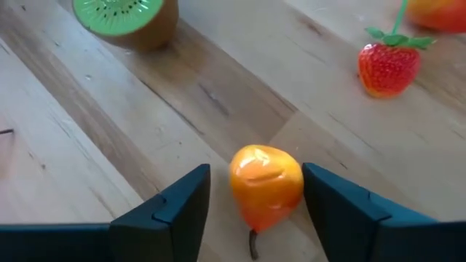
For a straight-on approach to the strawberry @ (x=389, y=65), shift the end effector 0.055 m to the right and 0.047 m up.
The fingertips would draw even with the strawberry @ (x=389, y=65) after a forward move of 0.010 m.
